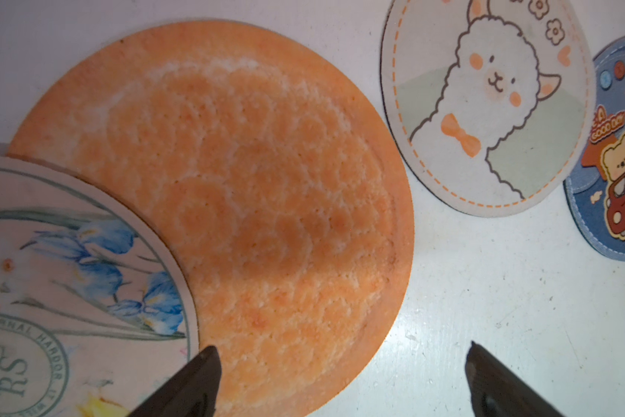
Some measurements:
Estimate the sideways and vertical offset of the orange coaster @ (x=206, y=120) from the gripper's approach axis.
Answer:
Shift 2.8 inches to the left and 2.9 inches up.
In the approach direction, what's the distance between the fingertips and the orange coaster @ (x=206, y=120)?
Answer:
Close to 3.1 inches.
